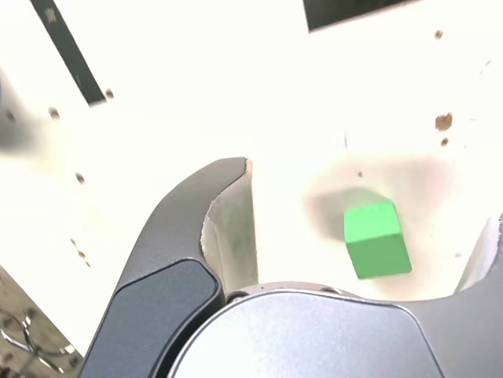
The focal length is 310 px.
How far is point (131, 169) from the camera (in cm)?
28.7
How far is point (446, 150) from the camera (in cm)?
21.6
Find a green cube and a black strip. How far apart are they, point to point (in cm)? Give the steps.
Green cube: at (372, 230), depth ≈ 23.1 cm
Black strip: at (49, 15), depth ≈ 22.7 cm
Offset in the image plane ≈ 29.1 cm
Depth offset = 23.1 - 22.7 = 0.4 cm
Total distance = sqrt(offset in the image plane^2 + depth offset^2) = sqrt(29.1^2 + 0.4^2) = 29.1 cm
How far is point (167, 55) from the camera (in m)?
0.224
